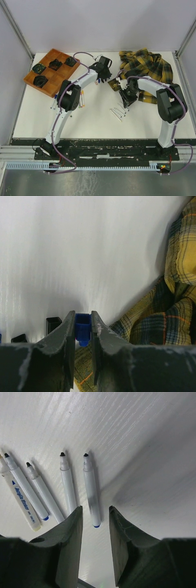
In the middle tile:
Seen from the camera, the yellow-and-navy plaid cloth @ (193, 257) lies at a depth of 14.5 centimeters.
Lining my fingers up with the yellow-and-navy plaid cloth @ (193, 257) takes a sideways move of 10.2 centimeters to the right.
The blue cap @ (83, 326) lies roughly 1.9 centimeters from the fingertips.
